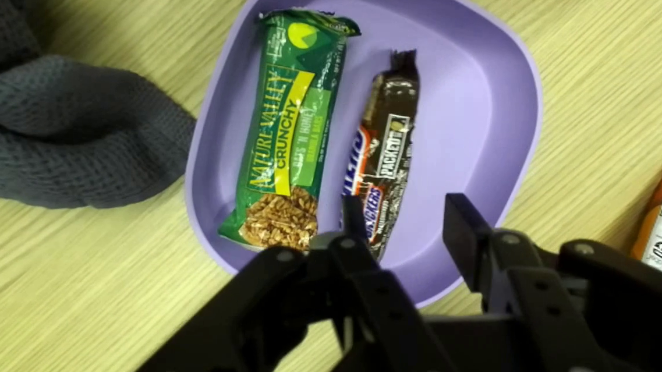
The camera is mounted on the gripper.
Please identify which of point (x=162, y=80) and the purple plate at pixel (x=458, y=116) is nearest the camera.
Point (x=162, y=80)
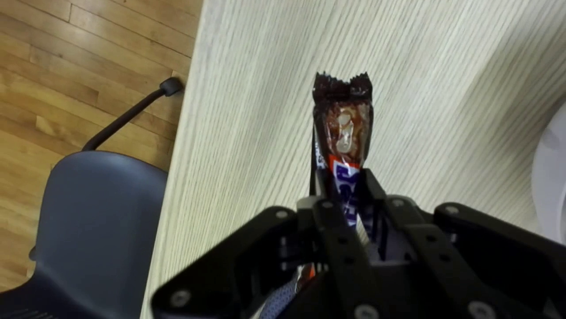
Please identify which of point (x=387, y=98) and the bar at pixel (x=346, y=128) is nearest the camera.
The bar at pixel (x=346, y=128)
